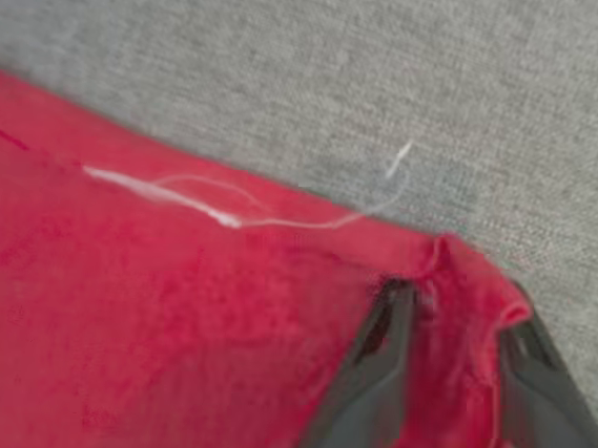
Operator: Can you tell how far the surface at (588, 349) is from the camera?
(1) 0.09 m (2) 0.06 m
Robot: (1) 0.09 m
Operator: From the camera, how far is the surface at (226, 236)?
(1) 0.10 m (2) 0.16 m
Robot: (1) 0.10 m
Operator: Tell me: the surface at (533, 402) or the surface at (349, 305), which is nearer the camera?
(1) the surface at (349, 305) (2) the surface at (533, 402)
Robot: (2) the surface at (533, 402)
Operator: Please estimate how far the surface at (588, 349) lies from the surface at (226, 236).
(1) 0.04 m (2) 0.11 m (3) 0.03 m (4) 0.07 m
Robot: (4) 0.07 m
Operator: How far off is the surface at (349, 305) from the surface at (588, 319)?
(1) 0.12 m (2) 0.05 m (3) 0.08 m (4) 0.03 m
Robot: (2) 0.05 m
